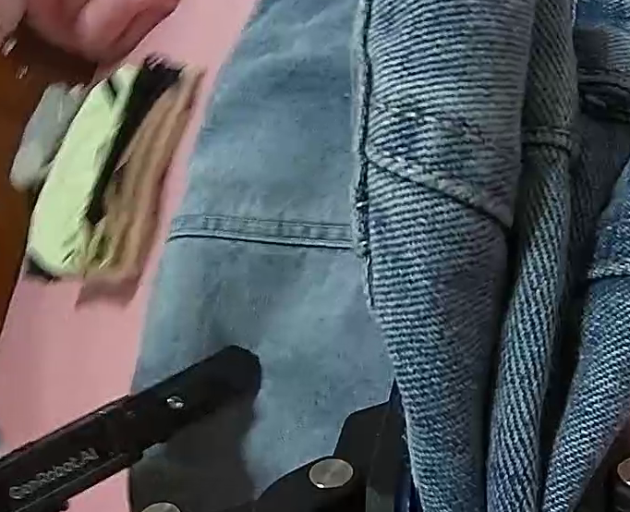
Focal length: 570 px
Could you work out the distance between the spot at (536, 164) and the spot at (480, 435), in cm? 4.0
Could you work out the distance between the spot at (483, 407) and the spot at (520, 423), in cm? 0.6
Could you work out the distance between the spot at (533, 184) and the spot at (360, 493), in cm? 5.2
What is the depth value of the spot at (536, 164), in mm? 77
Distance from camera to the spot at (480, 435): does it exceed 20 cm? No.
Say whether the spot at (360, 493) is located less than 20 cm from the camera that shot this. Yes.
